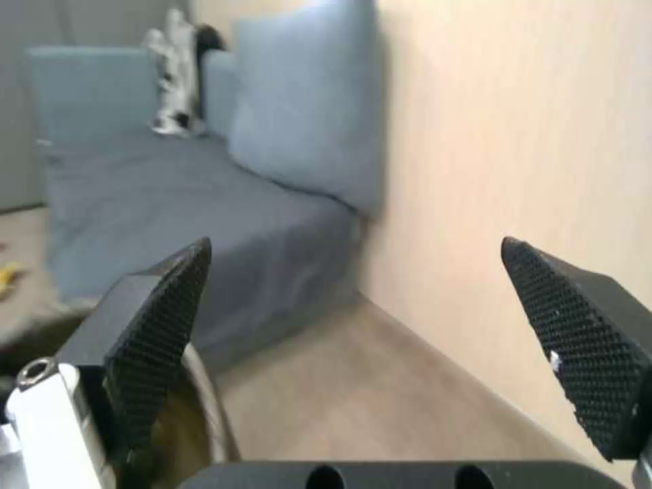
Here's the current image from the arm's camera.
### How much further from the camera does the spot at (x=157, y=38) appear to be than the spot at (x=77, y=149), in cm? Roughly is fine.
38 cm

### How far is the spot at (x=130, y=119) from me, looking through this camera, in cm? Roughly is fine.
166 cm

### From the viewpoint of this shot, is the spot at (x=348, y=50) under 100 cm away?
Yes

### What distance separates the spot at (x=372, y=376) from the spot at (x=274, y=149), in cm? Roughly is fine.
59 cm

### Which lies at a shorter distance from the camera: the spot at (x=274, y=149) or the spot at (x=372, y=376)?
The spot at (x=372, y=376)

